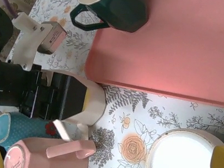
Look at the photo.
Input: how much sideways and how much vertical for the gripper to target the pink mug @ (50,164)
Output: Left 3 inches / down 7 inches
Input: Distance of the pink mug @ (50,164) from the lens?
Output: 12 inches
